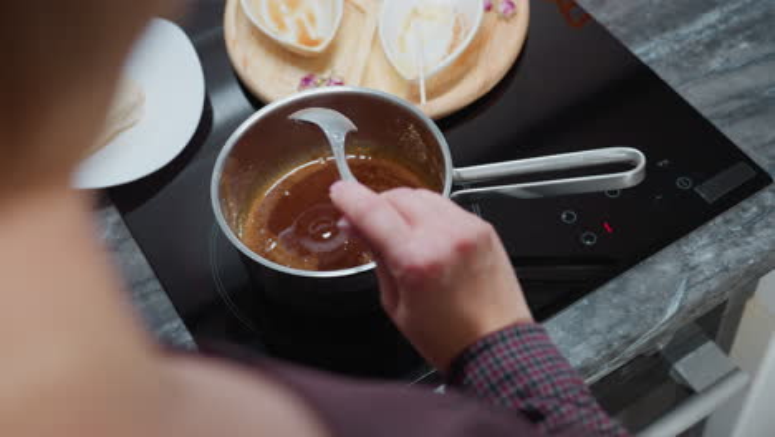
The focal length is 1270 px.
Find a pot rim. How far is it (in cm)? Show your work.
Position in the image: (292, 101)
Edge pixels: (216, 220), (424, 115)
Span in pixels = sqrt((424 - 216)^2 + (220 - 115)^2) = 233 px
Real span: about 16.6 cm
Distance from the camera = focal length * real span / span in pixels = 1270 * 16.6 / 233 = 90.5 cm
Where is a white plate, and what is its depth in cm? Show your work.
Position in the image: (159, 111)
Edge pixels: (116, 184), (187, 37)
Span in pixels = sqrt((187 - 116)^2 + (184 - 37)^2) = 163 px
Real span: about 12.9 cm
Distance from the camera = focal length * real span / span in pixels = 1270 * 12.9 / 163 = 100.5 cm
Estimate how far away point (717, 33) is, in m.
1.057
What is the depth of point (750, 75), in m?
1.023
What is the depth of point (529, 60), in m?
1.042
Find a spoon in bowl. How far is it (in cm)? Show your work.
Position in the image: (332, 133)
Edge pixels: (315, 108), (355, 181)
Span in pixels = sqrt((355 - 315)^2 + (181 - 108)^2) = 83 px
Real span: about 5.9 cm
Distance from the camera = focal length * real span / span in pixels = 1270 * 5.9 / 83 = 90.3 cm
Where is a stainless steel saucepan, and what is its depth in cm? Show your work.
Position in the image: (380, 138)
Edge pixels: (211, 184), (645, 158)
Span in pixels = sqrt((645 - 211)^2 + (184 - 158)^2) = 435 px
Real span: about 31.3 cm
Distance from the camera = focal length * real span / span in pixels = 1270 * 31.3 / 435 = 91.4 cm
